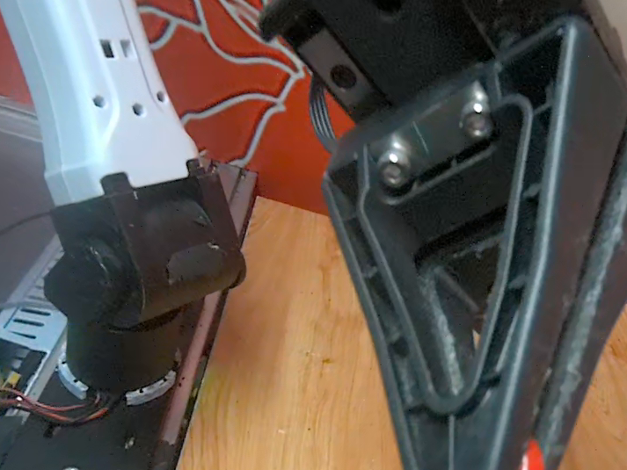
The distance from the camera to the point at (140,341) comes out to 0.41 m.
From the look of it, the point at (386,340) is 0.10 m from the camera.
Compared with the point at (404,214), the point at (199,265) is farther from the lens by 0.25 m.
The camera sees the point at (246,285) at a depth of 0.57 m.
